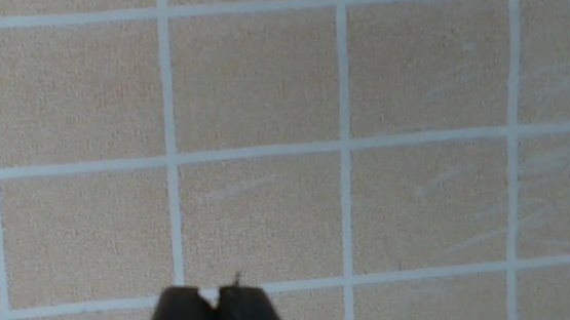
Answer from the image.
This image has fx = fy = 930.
camera to pixel (509, 283) distance pls 27.2 centimeters
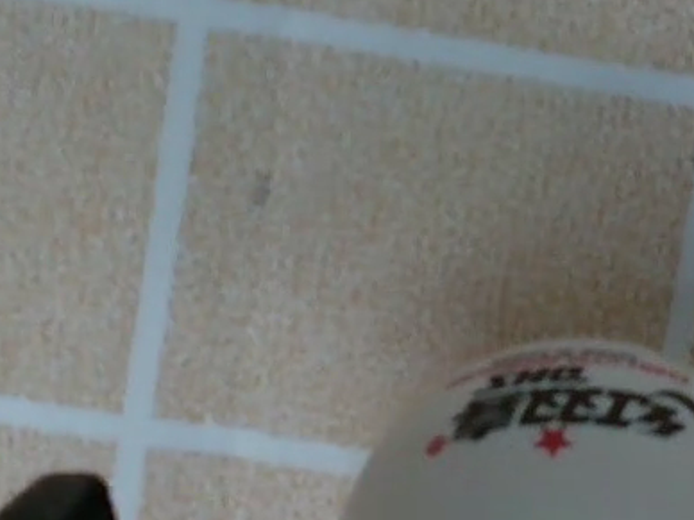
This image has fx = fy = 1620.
camera to pixel (381, 417) distance pls 15.2 centimeters
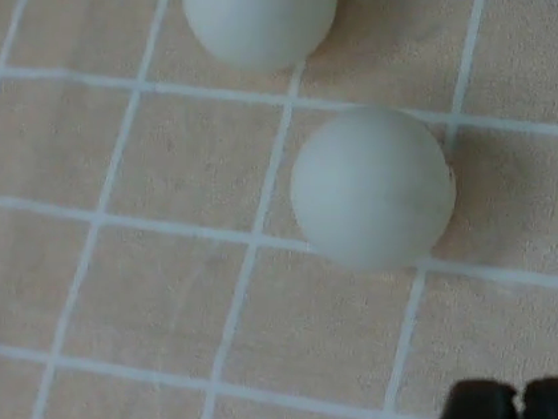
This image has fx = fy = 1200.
camera to pixel (162, 25) distance pls 36.1 centimeters
